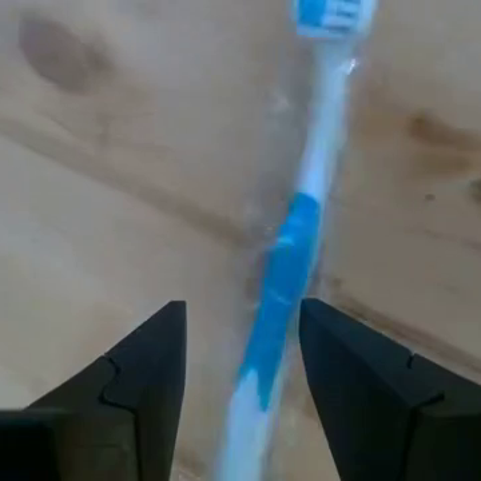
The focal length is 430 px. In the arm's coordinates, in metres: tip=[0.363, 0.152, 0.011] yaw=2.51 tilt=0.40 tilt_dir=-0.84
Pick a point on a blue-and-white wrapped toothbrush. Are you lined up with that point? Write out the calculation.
Blue-and-white wrapped toothbrush: at (287, 269)
Where the gripper would land: (268, 290)
Offset right in the picture ≈ 0.005 m
Offset up in the picture ≈ 0.007 m
Picture right, in the arm's axes = (cos(yaw), sin(yaw)) = (cos(2.51), sin(2.51)) = (-0.807, 0.590)
Picture up, in the arm's axes = (-sin(yaw), cos(yaw)) = (-0.590, -0.807)
Move = offset right × picture right + offset up × picture up = 0.005 × (-0.807, 0.590) + 0.007 × (-0.590, -0.807) = (-0.008, -0.003) m
New position = tip + move = (0.363, 0.152) + (-0.008, -0.003) = (0.355, 0.149) m
Length of the move = √((-0.008)² + (-0.003)²) = 0.009 m
Lined up (within 0.02 m)? 0.009 < 0.02, so yes
